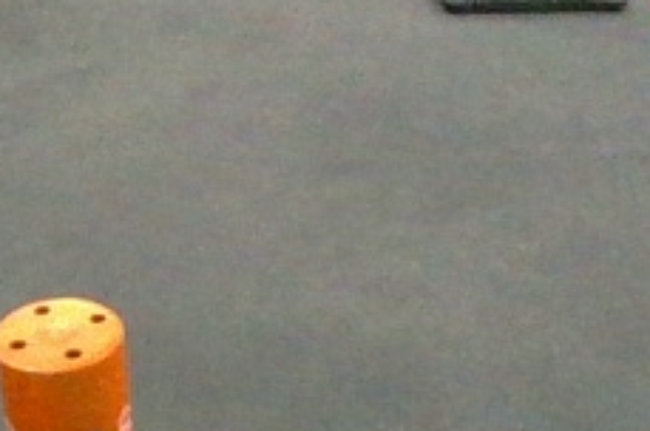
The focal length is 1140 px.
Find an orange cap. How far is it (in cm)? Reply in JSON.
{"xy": [63, 421], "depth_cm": 38.3}
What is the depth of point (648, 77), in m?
0.889
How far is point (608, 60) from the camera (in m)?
0.920
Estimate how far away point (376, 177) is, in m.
0.716
